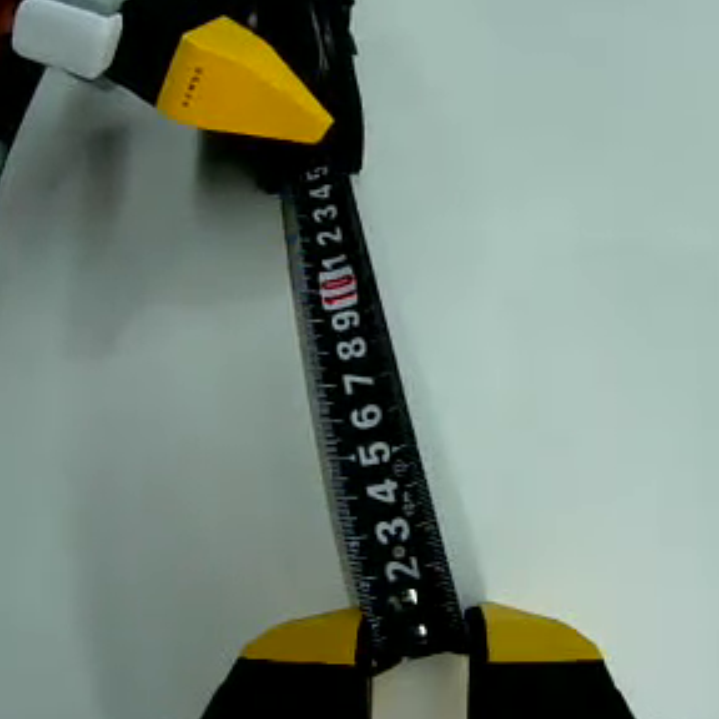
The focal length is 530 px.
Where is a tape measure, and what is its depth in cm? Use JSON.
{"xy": [385, 520], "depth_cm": 11.4}
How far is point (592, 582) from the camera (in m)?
0.125
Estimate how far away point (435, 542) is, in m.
0.112
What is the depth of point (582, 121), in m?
0.182
